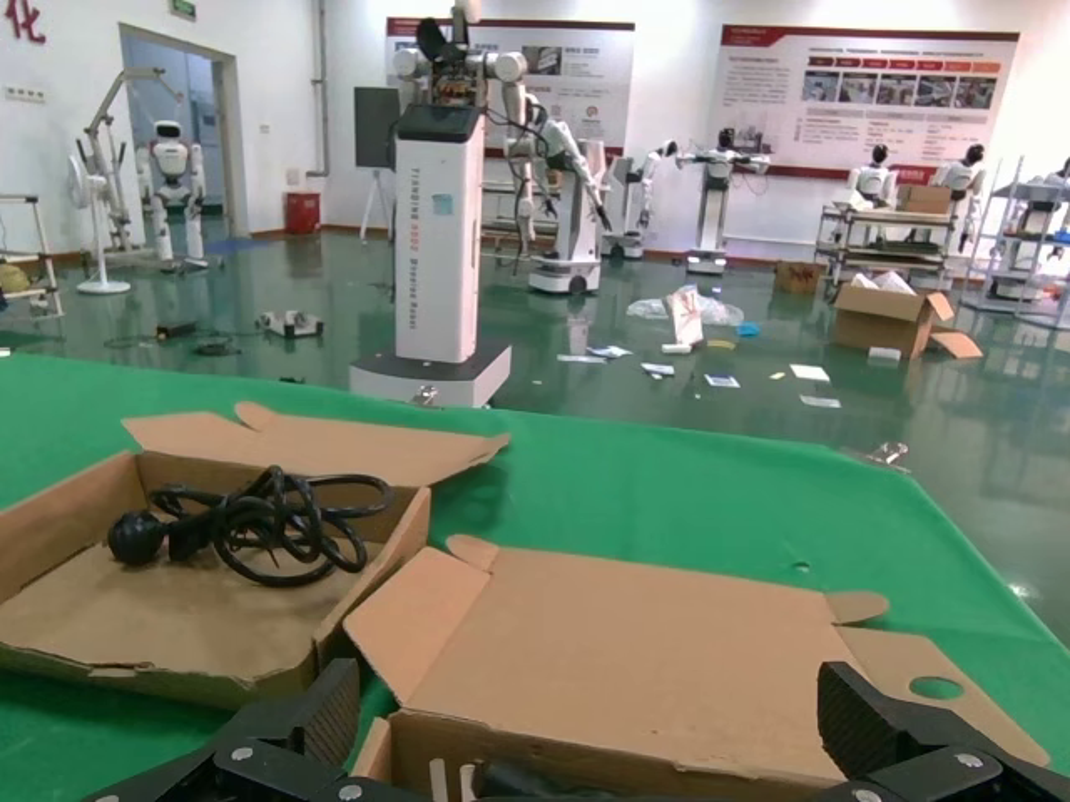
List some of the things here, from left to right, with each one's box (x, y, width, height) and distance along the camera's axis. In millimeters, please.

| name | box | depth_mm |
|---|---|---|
| open brown cardboard box | [0, 403, 508, 305] | 401 |
| white standing fan | [69, 155, 61, 139] | 4885 |
| black coiled cable | [109, 466, 284, 122] | 416 |
| white humanoid robot | [137, 120, 70, 147] | 5187 |
| red box | [284, 192, 37, 42] | 6761 |
| open brown cardboard box | [344, 536, 703, 266] | 344 |
| white humanoid robot | [349, 0, 181, 406] | 2682 |
| wall poster | [385, 18, 250, 136] | 6292 |
| white humanoid robot | [508, 110, 102, 184] | 5200 |
| white humanoid robot | [604, 140, 75, 121] | 6540 |
| clear plastic bag | [627, 296, 117, 31] | 4849 |
| white humanoid robot | [675, 129, 96, 147] | 6516 |
| wall poster | [712, 25, 306, 159] | 6109 |
| white humanoid robot | [833, 144, 65, 100] | 5886 |
| open brown cardboard box | [834, 284, 149, 75] | 4376 |
| white humanoid robot | [930, 144, 56, 108] | 5770 |

